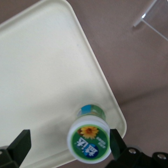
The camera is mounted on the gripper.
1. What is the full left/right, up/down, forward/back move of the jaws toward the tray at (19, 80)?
left 100 mm, up 48 mm, forward 94 mm
